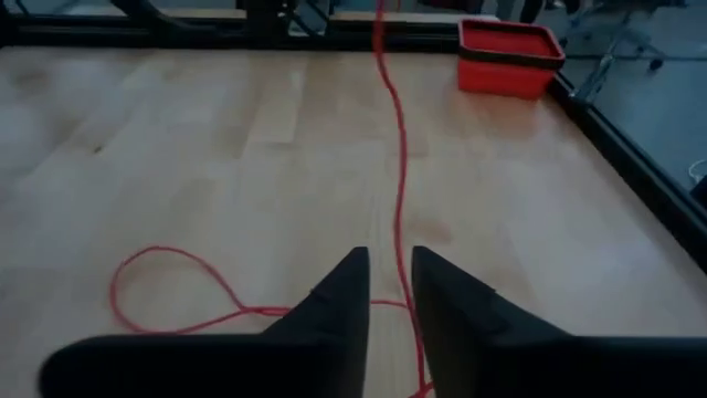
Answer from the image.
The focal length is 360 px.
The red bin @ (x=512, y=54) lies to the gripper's right.
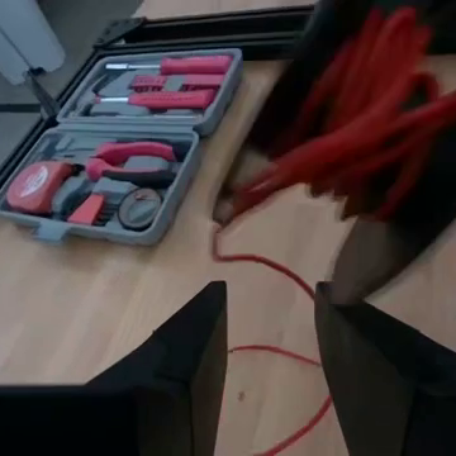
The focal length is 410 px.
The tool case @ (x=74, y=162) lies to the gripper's left.
